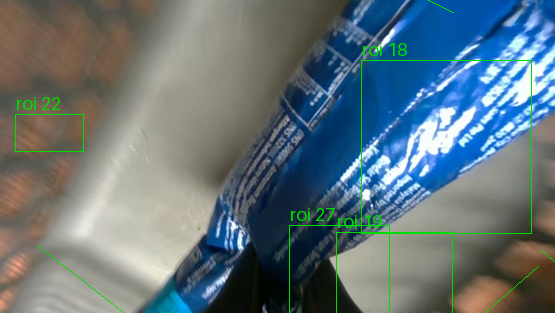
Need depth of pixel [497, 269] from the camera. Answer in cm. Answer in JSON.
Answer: {"value_cm": 16.5}
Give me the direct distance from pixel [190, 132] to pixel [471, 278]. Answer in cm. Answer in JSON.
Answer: {"value_cm": 19.1}
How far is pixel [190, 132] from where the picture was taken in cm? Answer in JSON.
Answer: {"value_cm": 15.7}
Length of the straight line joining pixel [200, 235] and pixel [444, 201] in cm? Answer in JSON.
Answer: {"value_cm": 15.1}
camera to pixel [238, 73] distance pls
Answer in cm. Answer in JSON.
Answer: {"value_cm": 14.4}
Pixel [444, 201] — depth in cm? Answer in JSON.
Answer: {"value_cm": 16.5}
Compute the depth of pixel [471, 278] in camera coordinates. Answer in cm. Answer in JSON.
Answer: {"value_cm": 17.2}
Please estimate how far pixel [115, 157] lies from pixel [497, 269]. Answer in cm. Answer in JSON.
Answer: {"value_cm": 23.4}
